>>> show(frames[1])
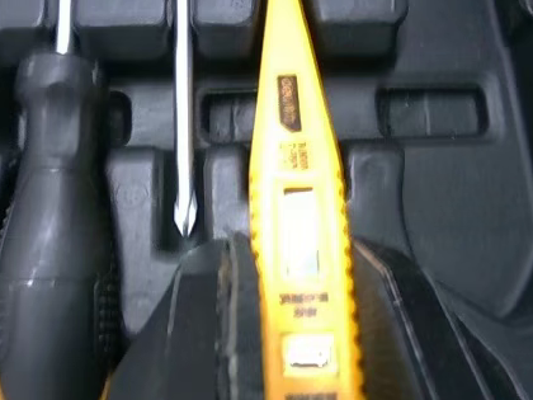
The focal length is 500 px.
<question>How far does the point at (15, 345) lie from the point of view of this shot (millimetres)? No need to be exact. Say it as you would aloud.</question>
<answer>Ninety millimetres.</answer>
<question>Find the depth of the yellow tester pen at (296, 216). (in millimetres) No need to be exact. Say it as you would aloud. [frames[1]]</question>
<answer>Eighty-nine millimetres.</answer>
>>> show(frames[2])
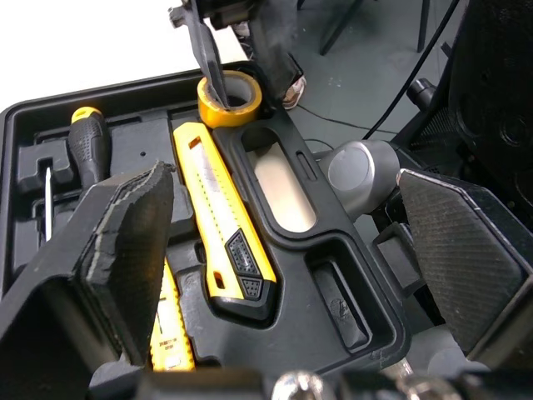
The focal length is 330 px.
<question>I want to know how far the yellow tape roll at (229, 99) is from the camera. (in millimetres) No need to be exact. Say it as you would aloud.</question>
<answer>Two hundred forty-six millimetres.</answer>
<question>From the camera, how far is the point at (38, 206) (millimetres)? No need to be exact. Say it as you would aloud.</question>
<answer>Two hundred two millimetres.</answer>
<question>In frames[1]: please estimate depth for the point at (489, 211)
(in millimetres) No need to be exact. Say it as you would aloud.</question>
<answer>One hundred eighteen millimetres.</answer>
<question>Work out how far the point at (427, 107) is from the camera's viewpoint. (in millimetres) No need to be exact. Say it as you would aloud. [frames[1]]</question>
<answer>One hundred twenty-six millimetres.</answer>
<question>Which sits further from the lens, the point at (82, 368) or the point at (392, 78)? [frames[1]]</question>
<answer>The point at (392, 78).</answer>
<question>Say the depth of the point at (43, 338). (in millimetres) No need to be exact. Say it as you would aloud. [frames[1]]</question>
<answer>Ninety-one millimetres.</answer>
